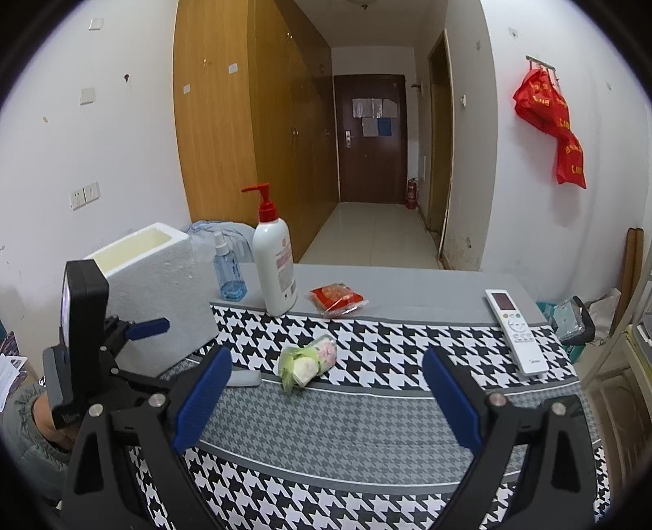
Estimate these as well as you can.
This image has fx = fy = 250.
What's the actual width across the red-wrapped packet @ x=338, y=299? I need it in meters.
about 0.073 meters

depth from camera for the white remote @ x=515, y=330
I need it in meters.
about 0.281 meters

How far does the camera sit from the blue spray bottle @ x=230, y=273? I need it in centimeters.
about 40.9 centimeters

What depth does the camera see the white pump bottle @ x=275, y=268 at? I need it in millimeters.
about 346 millimeters

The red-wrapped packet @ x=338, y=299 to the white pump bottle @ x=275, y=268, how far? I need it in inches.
about 4.0 inches

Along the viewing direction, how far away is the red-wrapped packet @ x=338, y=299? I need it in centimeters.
about 37.0 centimeters

